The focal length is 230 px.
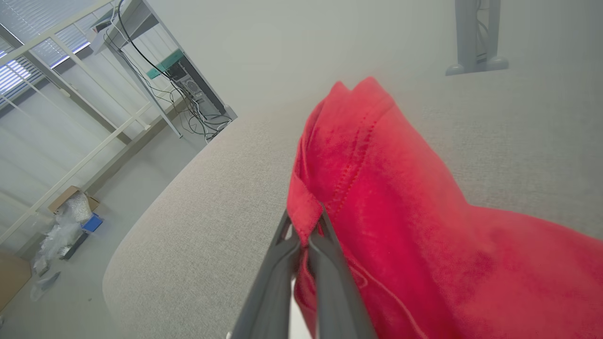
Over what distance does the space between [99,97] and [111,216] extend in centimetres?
113.6

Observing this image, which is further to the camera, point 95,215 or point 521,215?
point 95,215

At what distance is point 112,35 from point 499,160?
1.597 m

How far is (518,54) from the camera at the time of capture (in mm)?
443

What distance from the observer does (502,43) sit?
44.3 centimetres

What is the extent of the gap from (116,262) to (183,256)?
7.69 inches

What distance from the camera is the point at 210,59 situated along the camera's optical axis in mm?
897

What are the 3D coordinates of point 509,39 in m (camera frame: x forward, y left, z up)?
(0.433, -0.407, 0.293)

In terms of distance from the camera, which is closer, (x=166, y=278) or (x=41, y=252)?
(x=166, y=278)

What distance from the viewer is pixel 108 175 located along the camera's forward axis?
217.7 cm

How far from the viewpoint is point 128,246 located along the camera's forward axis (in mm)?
396

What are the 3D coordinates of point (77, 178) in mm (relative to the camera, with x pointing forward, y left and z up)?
(2009, 1992, 98)

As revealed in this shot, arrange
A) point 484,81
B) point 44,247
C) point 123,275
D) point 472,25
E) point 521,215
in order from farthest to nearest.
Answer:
point 44,247 > point 472,25 > point 123,275 > point 484,81 > point 521,215

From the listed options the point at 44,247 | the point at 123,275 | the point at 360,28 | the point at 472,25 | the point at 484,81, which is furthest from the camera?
the point at 44,247

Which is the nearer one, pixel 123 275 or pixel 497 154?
pixel 497 154

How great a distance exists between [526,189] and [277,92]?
83.8 cm

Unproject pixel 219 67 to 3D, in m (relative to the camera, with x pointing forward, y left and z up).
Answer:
(0.906, 0.321, 0.480)

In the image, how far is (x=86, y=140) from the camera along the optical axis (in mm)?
2000

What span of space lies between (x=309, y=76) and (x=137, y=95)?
86.66 inches

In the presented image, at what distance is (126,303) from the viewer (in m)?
0.299

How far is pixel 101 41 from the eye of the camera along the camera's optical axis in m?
1.143

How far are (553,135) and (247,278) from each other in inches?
10.94

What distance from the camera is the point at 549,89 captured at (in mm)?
199
